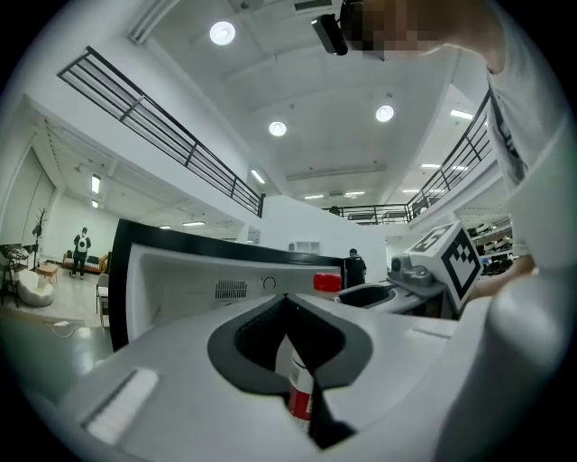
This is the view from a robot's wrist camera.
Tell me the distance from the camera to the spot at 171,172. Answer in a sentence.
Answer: The spot at 171,172 is at a depth of 193 cm.
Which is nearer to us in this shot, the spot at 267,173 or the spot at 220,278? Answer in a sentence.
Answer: Of the spot at 267,173 and the spot at 220,278, nearest the camera position is the spot at 220,278.
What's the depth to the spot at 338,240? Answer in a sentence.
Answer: From where the picture was taken, the spot at 338,240 is about 387 cm away.
